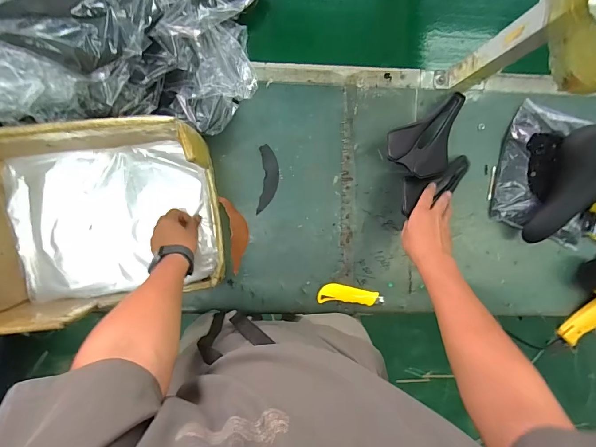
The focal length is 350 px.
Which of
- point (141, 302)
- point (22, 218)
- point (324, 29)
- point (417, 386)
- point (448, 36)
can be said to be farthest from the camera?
point (417, 386)

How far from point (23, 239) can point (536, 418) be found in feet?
2.860

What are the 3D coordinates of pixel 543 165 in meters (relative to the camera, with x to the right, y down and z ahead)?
(0.527, -0.125, 0.749)

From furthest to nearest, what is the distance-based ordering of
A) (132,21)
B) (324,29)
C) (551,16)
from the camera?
(324,29) → (132,21) → (551,16)

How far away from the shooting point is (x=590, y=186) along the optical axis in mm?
689

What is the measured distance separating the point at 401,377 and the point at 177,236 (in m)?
1.206

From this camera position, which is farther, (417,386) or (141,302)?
(417,386)

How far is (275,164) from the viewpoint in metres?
0.746

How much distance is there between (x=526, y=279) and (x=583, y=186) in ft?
0.743

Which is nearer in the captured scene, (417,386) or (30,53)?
(30,53)

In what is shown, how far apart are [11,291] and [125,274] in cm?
19.7

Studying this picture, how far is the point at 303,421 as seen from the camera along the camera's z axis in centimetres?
27.8

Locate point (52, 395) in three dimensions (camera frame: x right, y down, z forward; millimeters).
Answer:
(-207, 145, 294)

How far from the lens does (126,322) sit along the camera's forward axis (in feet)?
1.264

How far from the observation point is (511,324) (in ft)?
5.259

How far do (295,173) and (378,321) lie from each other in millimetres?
959

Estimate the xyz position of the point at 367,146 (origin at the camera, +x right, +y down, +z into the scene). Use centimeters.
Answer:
(15.3, -16.9, 76.1)

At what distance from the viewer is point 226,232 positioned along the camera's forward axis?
2.415ft

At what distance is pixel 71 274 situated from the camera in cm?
69.9

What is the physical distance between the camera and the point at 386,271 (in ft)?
2.521

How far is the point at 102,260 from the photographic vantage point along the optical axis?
2.314 feet

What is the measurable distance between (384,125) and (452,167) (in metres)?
0.170

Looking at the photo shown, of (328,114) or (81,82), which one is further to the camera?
(328,114)
